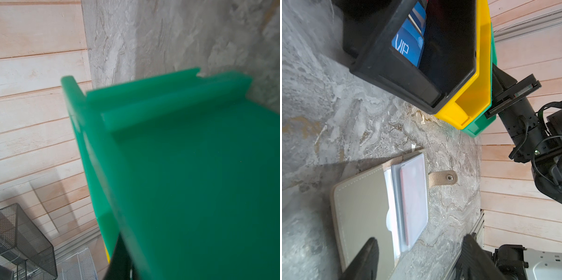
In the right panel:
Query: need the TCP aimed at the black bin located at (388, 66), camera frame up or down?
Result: Up.
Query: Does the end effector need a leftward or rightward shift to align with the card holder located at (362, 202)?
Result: Left.
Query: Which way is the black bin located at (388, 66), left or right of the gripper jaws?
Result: Left.
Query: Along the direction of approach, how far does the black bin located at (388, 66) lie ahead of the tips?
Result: Around 6.8 cm.
